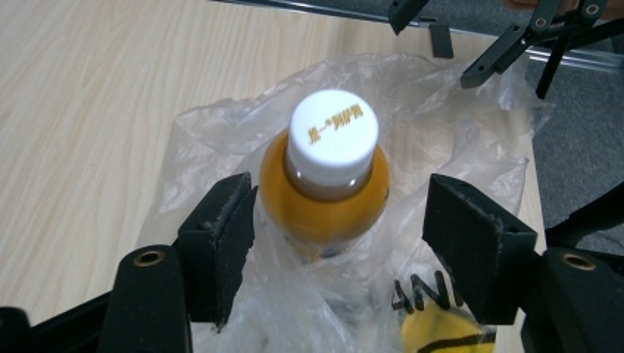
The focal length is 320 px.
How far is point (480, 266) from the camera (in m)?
0.075
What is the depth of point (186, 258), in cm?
6.9
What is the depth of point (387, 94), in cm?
30.3
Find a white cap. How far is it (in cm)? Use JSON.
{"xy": [334, 127], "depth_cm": 10.3}
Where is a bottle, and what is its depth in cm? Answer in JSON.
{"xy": [324, 181], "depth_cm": 11.0}
